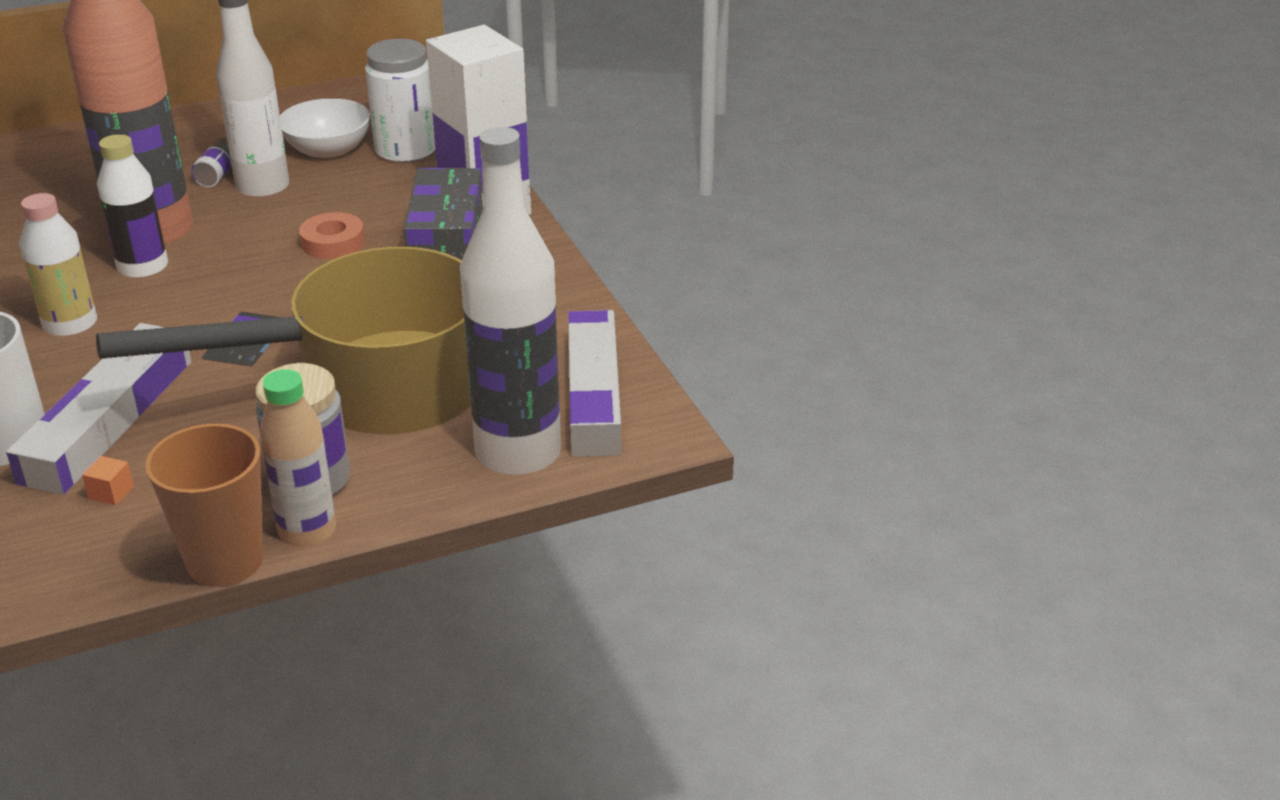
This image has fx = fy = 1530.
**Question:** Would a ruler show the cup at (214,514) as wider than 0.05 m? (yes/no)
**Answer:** Yes

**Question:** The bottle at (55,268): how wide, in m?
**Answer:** 0.05

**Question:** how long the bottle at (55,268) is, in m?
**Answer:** 0.14

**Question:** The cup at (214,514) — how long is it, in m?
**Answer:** 0.13

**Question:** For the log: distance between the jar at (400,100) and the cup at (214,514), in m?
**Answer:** 0.73

